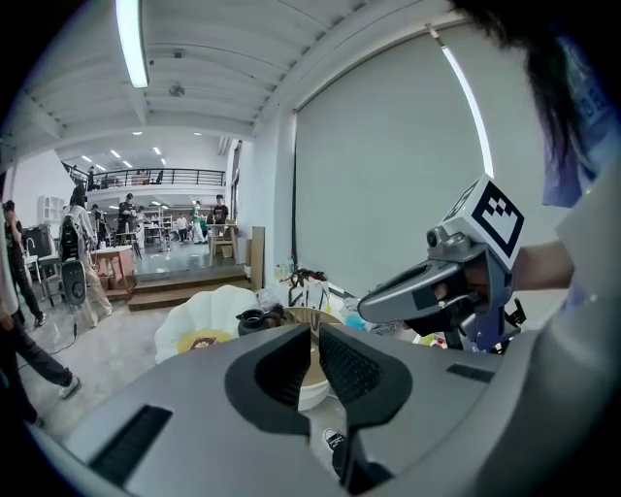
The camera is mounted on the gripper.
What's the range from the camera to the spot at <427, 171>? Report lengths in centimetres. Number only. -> 64.2
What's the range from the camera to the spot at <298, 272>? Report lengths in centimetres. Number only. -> 153.2
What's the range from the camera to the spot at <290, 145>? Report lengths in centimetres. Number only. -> 159.4
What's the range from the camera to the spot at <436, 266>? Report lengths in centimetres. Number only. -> 12.6
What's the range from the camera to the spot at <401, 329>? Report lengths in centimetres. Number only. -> 60.9
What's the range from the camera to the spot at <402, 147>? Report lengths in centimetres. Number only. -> 72.5
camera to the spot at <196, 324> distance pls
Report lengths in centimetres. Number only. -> 93.5
